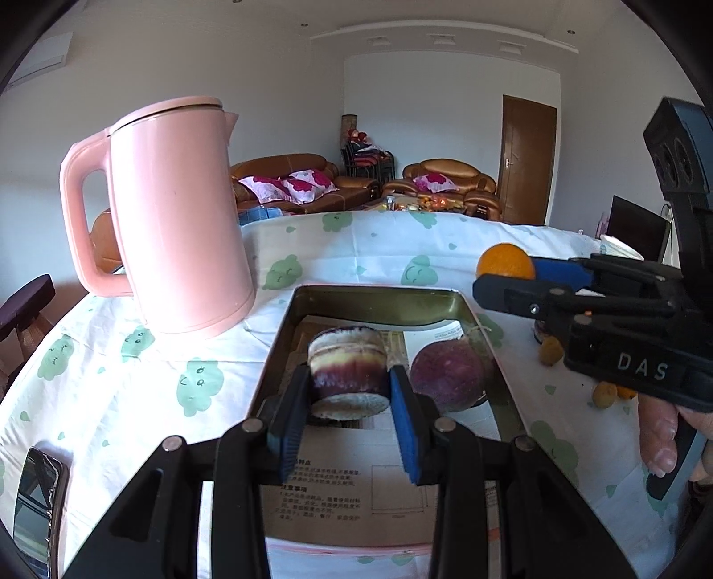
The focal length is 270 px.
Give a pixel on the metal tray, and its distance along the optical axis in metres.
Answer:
(379,299), 0.242 metres

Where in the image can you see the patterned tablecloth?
[366, 240]

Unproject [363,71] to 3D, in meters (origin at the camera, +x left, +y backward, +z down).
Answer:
(-0.245, -3.275, -3.855)

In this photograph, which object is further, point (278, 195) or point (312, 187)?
point (312, 187)

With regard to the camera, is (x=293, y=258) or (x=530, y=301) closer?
(x=530, y=301)

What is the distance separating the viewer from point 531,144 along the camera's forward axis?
9.338 ft

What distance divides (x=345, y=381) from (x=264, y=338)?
0.535 ft

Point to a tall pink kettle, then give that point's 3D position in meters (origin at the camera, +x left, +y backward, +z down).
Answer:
[178, 214], at (0.144, -0.188, -0.077)

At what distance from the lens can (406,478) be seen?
13.5 cm

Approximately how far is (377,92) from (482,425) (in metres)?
4.795

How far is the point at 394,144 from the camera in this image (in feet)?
12.338

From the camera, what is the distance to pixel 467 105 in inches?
116.74

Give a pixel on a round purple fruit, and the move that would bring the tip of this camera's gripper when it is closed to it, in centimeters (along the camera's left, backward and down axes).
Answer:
(448,375), offset (-5.8, -1.9, 0.7)

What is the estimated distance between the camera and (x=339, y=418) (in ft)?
0.389

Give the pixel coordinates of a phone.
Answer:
[38, 498]

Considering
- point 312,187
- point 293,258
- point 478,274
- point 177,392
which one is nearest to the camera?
point 478,274

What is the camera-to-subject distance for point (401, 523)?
110 millimetres

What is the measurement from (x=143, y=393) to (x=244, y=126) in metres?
3.083

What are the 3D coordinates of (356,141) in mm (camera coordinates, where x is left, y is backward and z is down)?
(-110, -3628, -2488)

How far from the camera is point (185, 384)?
7.50 inches

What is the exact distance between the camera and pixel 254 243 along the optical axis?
1.175ft

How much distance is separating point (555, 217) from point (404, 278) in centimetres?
418.7
